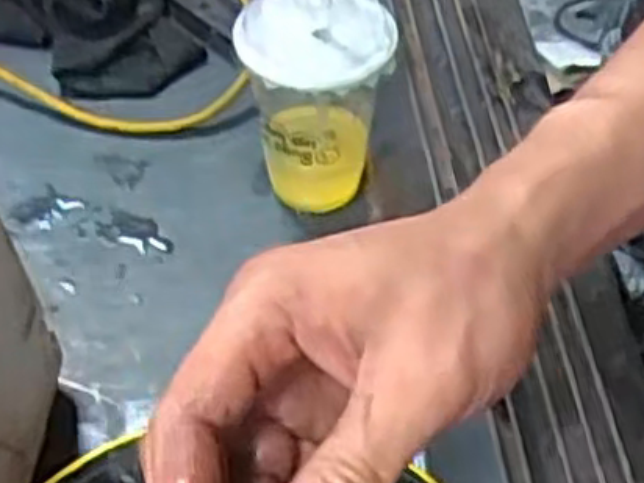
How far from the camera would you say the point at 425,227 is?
0.303 m

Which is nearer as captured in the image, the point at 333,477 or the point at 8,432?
the point at 333,477

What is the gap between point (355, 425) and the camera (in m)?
0.281

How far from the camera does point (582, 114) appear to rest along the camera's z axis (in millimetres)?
331

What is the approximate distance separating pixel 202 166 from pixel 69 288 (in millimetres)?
126

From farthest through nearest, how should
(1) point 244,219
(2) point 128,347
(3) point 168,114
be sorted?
(3) point 168,114, (1) point 244,219, (2) point 128,347

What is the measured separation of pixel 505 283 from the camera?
0.958ft

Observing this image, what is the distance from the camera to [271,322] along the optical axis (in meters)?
0.284

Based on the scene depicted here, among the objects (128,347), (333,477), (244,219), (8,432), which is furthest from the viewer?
(244,219)

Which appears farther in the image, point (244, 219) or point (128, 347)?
point (244, 219)

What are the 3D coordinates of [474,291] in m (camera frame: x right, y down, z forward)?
(0.042, 0.014, 0.287)

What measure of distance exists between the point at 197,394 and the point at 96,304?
1.262 ft

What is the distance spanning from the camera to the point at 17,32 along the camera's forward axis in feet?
2.725

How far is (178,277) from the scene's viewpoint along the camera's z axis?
25.80 inches

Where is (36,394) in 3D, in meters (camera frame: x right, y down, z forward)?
(-0.146, 0.078, 0.548)

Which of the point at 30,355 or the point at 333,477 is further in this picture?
the point at 30,355

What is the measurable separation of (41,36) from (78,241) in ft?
0.745

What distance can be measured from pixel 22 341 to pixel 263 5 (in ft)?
0.780

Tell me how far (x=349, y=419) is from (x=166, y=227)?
41.3 cm

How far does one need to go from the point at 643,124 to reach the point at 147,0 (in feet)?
1.884

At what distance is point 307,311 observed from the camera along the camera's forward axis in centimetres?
28.5

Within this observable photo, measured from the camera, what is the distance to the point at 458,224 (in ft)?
0.993

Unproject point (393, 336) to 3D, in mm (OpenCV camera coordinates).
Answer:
(19, 26, 283)
